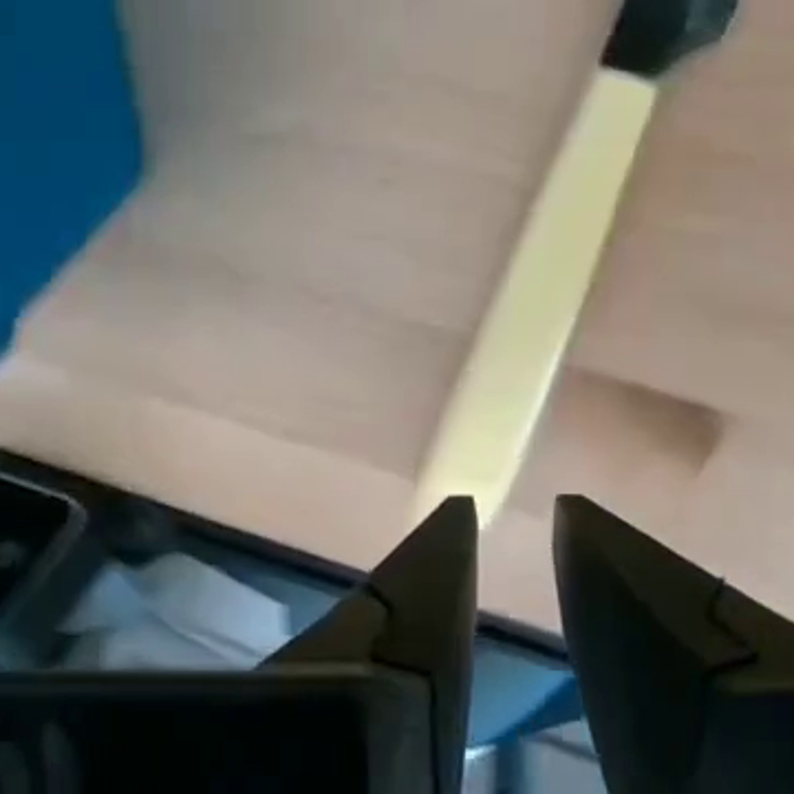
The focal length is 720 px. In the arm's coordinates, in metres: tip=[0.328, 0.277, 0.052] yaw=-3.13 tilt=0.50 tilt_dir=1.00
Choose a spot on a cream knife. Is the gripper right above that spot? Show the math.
Cream knife: pixel (532, 309)
Where the gripper would land: (551, 384)
Offset right in the picture ≈ -0.005 m
Offset up in the picture ≈ 0.015 m
Picture right, in the arm's axes = (cos(yaw), sin(yaw)) = (cos(-3.13), sin(-3.13)) = (-1.000, -0.012)
Picture up, in the arm's axes = (-sin(yaw), cos(yaw)) = (0.012, -1.000)
Move = offset right * picture right + offset up * picture up = -0.005 * (-1.000, -0.012) + 0.015 * (0.012, -1.000) = (0.005, -0.015) m
New position = tip + move = (0.328, 0.277) + (0.005, -0.015) = (0.333, 0.262) m
Distance to move = sqrt(0.005^2 + (-0.015)^2) = 0.016 m
Lined up (within 0.02 m)? 0.016 < 0.02, so yes
